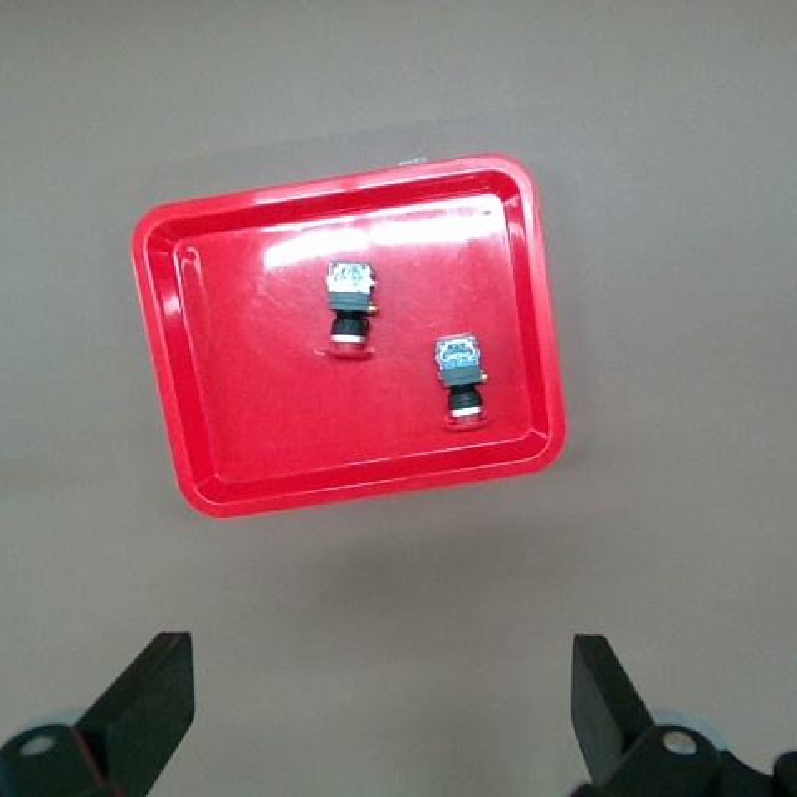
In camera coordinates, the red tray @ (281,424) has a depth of 568 mm.
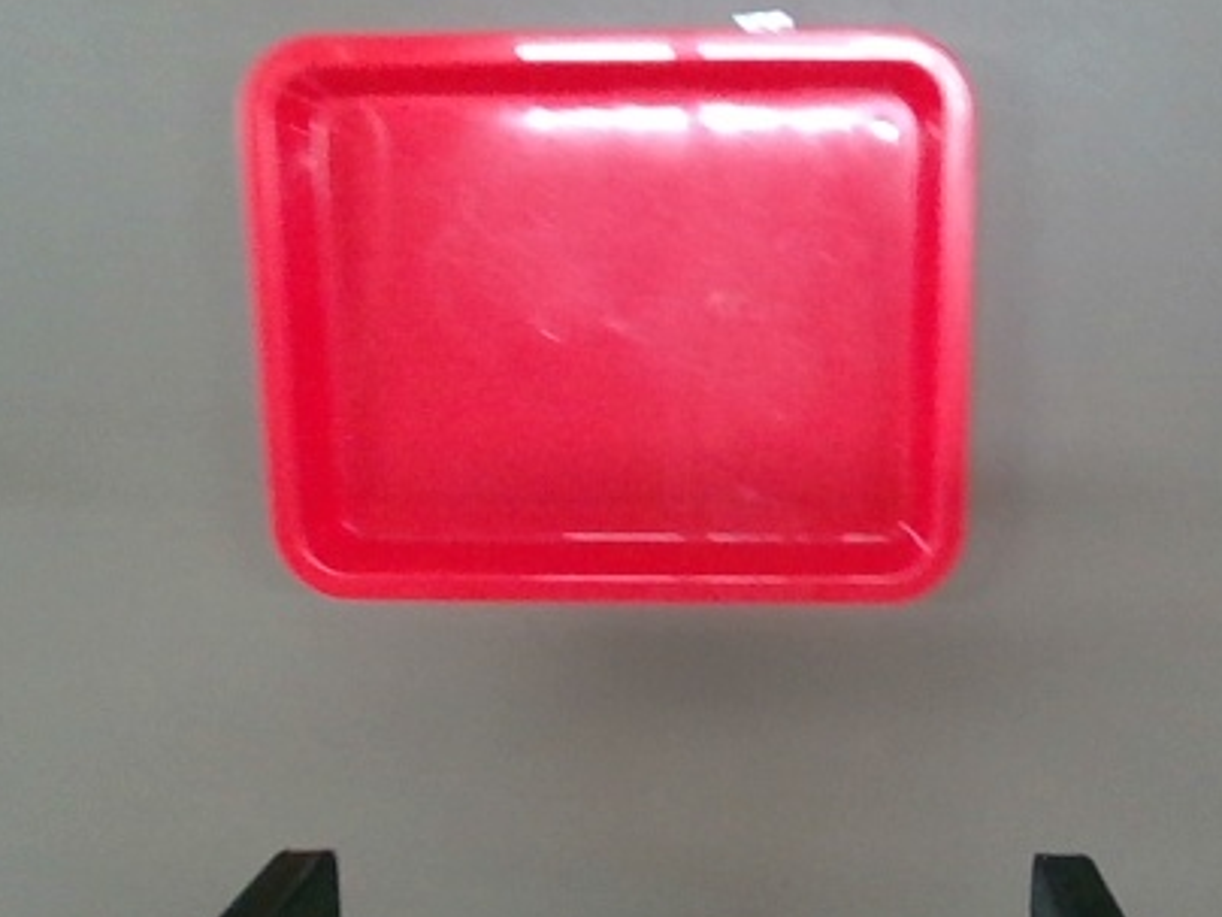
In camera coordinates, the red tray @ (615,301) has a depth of 568 mm.
